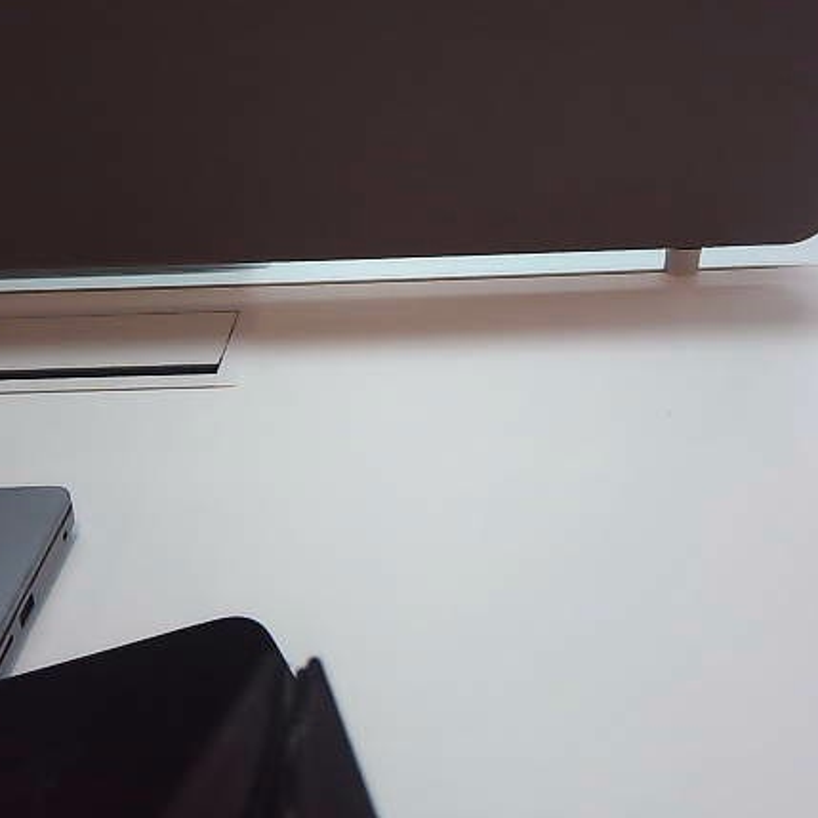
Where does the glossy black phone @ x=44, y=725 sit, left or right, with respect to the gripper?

Left!

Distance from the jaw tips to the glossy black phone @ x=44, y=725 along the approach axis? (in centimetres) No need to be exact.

Around 11 centimetres forward.

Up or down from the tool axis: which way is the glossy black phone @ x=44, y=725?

Move down.

